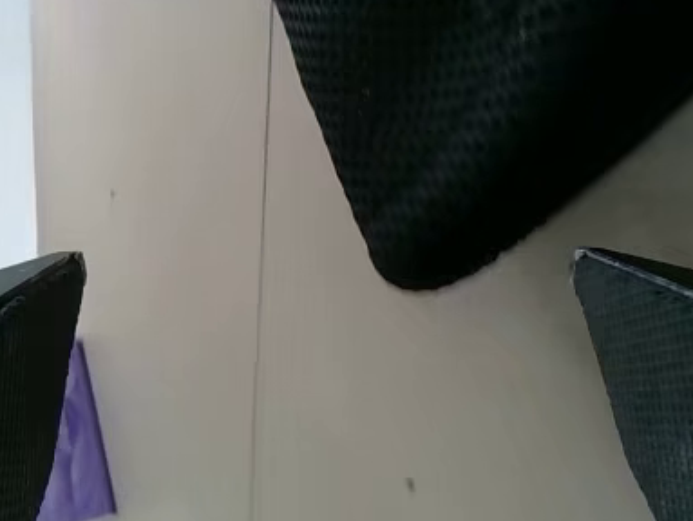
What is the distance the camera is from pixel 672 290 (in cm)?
8.4

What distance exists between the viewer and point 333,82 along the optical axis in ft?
0.420

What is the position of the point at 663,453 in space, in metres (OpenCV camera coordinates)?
(0.036, 0.022, 0.087)

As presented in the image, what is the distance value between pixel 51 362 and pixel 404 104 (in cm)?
6.7

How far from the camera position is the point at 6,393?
6.7 centimetres

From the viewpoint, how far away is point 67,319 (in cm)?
9.1

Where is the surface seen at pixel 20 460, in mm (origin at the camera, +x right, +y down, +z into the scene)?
(-33, 21, 70)

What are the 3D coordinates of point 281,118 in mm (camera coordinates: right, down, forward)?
(-20, -43, 211)

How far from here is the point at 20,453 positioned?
0.230 ft

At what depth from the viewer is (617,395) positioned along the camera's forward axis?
0.319 ft

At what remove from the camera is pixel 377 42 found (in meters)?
0.118

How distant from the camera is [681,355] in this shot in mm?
82

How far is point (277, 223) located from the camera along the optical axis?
22.0 centimetres
